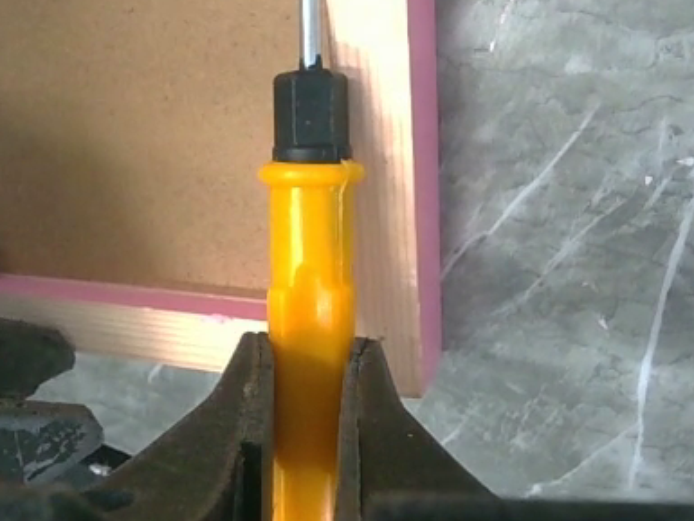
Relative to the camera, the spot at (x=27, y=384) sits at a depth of 19.3 centimetres.
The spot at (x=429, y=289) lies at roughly 16.6 centimetres from the camera.
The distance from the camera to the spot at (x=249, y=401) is 10.7 centimetres.
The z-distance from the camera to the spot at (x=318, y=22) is 14.0 centimetres.
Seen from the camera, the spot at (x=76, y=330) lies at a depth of 19.6 centimetres.
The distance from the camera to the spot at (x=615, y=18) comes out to 14.3 centimetres.
